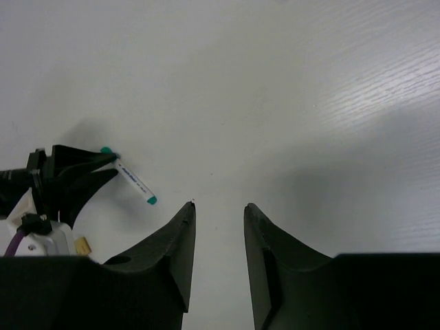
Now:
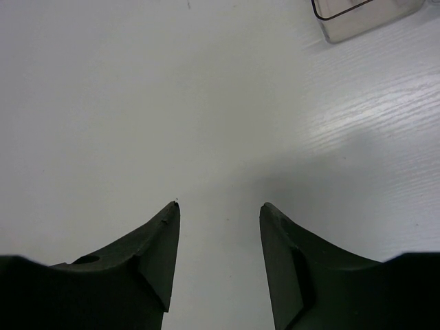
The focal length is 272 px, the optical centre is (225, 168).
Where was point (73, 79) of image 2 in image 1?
[72, 50]
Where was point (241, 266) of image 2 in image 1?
[225, 217]
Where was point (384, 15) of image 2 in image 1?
out of view
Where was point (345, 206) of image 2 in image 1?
[317, 153]
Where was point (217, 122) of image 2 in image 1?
[198, 79]
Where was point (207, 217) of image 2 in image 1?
[193, 173]
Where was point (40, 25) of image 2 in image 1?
out of view
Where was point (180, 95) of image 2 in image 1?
[164, 56]
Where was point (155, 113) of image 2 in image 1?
[143, 76]
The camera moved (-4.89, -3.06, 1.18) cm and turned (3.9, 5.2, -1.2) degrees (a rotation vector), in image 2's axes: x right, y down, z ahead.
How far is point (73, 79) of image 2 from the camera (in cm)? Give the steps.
Match in image 1: (72, 50)
Lens distortion: small
Without the rotation = (72, 50) rotated by (-3.9, -5.2, 1.2) degrees = (45, 62)
Disparity in x = 45 - 73 = -28 px
Pixels from centre = 45 - 225 = -180 px
Depth = (focal length * move right - pixels from centre * move ahead) / disparity = (272 * (-4.89) - (-180) * 1.18) / (-28) = (-1330.08 - (-212.4)) / (-28) = -1117.68 / (-28) = 39.9 cm
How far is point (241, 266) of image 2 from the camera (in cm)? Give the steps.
Match in image 1: (225, 217)
Lens distortion: small
Without the rotation = (225, 217) rotated by (-3.9, -5.2, 1.2) degrees = (199, 236)
Disparity in x = 199 - 241 = -42 px
Pixels from centre = 199 - 225 = -26 px
Depth = (focal length * move right - pixels from centre * move ahead) / disparity = (272 * (-4.89) - (-26) * 1.18) / (-42) = (-1330.08 - (-30.68)) / (-42) = -1299.4 / (-42) = 30.9 cm
